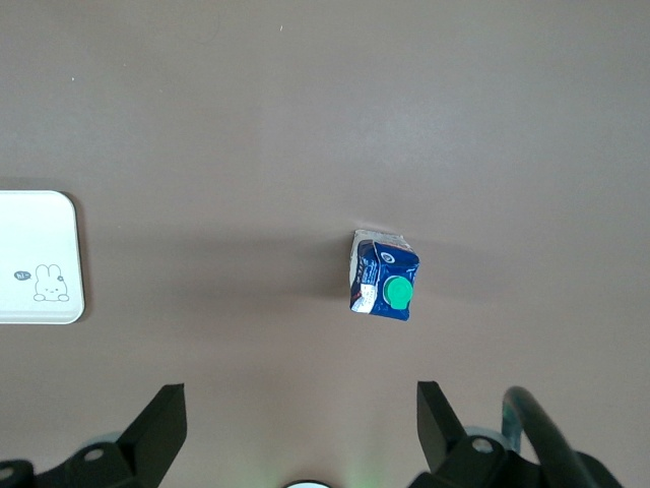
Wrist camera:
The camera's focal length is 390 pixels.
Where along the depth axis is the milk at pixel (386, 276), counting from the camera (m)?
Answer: Roughly 0.431 m.
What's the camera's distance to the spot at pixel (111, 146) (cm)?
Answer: Depth: 60.8 cm.
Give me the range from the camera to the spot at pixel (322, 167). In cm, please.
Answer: Depth: 60.5 cm.
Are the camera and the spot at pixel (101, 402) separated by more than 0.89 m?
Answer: No.
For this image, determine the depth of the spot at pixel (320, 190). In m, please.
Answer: Its depth is about 0.611 m.
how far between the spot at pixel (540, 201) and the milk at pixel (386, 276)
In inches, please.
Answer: About 13.1 in.
